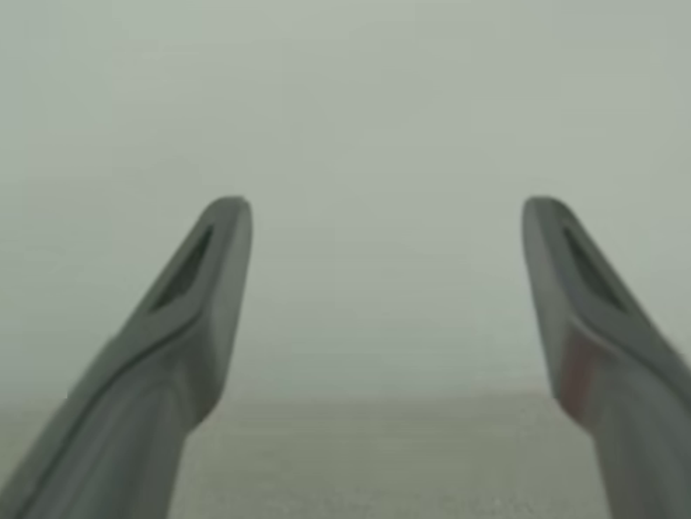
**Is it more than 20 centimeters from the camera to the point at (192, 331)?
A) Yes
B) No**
B

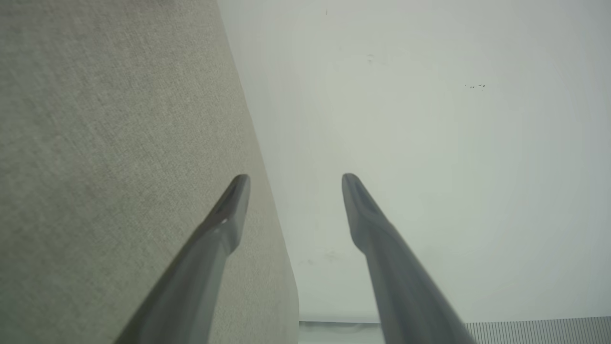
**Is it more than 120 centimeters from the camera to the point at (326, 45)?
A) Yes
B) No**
B

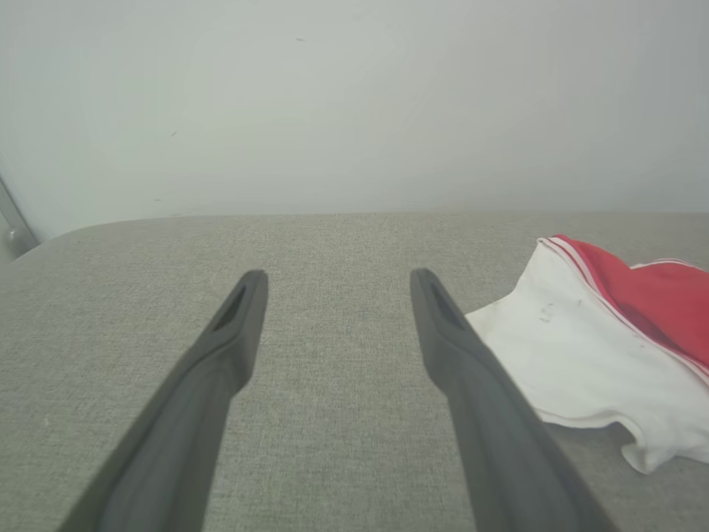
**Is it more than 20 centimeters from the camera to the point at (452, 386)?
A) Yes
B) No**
B

